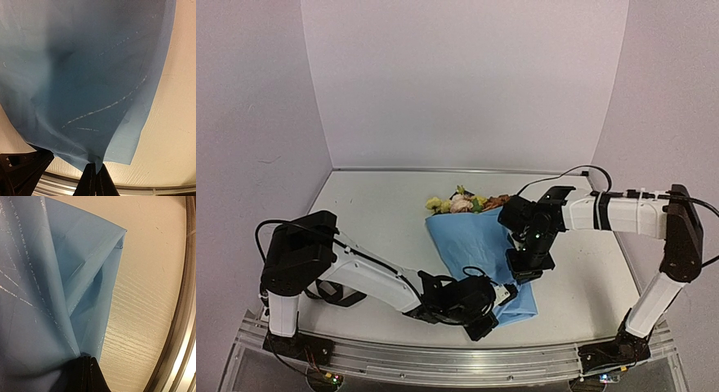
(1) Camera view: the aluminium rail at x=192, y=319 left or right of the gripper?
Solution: right
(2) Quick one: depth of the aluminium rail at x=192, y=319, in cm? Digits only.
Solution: 11.0
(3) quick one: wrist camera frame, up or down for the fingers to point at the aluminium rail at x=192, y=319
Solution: up
